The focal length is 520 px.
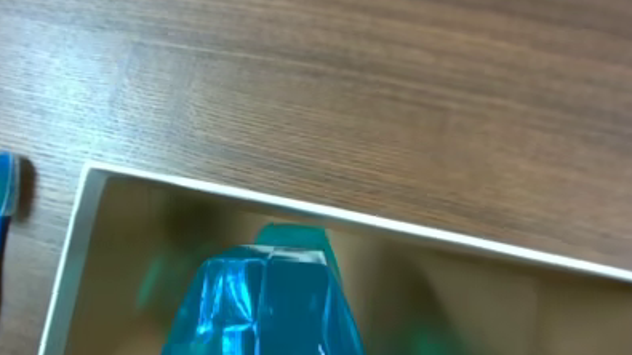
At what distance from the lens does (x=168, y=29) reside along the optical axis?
279mm

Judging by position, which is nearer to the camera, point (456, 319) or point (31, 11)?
point (456, 319)

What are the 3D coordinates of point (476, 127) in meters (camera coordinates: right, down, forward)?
(0.077, -0.024, 0.264)

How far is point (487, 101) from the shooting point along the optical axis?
0.871ft

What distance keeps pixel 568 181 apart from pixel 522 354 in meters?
0.085

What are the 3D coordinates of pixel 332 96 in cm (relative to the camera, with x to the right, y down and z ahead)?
(0.7, -4.0, 27.0)

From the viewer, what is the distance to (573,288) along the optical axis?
0.821 ft

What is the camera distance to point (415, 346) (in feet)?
0.818

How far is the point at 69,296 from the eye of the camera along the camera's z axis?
0.530 ft

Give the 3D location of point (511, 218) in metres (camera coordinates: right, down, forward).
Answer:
(0.093, 0.020, 0.257)

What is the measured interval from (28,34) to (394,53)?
7.92 inches

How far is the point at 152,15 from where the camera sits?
0.921 feet

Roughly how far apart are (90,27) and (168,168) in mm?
92

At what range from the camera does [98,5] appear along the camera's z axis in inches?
11.15

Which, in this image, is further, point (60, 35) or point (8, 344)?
point (60, 35)

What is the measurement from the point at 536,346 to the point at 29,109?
289mm

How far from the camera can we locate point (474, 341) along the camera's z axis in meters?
0.248

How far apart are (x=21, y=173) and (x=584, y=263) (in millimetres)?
291

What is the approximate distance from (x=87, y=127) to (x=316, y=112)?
0.405 feet

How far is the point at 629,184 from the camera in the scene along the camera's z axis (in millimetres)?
257
